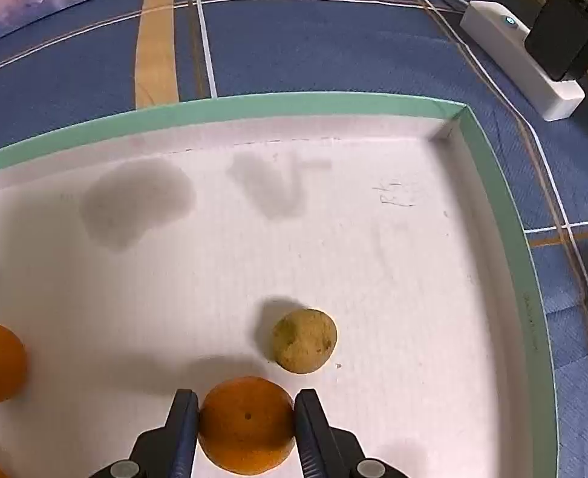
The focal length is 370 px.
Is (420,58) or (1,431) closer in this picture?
(1,431)

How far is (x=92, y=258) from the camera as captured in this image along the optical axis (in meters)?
0.157

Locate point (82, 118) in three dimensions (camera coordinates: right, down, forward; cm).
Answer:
(-12.2, -7.8, 18.9)

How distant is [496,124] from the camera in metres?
0.210

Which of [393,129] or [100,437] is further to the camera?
[393,129]

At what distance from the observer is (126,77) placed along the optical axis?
0.666 ft

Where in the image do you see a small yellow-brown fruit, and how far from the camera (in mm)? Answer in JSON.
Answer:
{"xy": [303, 340], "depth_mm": 128}

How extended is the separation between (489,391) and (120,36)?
0.319 m

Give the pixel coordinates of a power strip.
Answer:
[522, 59]

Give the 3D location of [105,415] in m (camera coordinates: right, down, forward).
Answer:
(-0.078, 0.073, 0.128)

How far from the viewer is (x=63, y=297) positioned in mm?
148

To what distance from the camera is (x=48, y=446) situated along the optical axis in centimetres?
11.8

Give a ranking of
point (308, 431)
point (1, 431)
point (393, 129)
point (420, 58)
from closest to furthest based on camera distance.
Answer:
point (308, 431) < point (1, 431) < point (393, 129) < point (420, 58)

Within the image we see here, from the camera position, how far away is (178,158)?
181mm

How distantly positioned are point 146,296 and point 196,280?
0.077ft

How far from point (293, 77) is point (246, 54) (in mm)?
36

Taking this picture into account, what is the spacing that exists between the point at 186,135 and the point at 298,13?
149 millimetres

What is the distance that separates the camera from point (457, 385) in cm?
14.4

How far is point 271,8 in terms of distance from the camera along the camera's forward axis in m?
0.243
